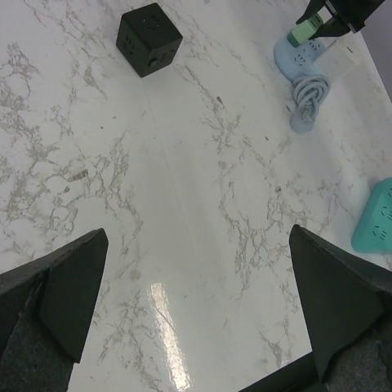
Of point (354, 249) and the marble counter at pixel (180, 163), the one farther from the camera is point (354, 249).
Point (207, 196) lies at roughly 0.436 meters from the camera.
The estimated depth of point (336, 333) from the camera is 0.095 meters.
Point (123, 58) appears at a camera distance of 0.448 meters.
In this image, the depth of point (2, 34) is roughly 0.394 meters.
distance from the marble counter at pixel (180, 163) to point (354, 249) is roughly 0.311 meters
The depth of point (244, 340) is 0.399 meters.
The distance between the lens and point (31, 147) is 0.370 meters.
